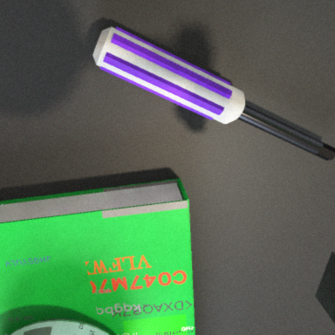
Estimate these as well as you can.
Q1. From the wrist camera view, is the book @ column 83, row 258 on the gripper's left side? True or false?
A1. true

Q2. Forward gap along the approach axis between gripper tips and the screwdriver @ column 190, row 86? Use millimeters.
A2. approx. 65 mm

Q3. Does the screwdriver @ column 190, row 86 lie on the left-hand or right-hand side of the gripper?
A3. right

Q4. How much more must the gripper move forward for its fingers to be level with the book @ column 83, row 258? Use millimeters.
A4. approx. 58 mm

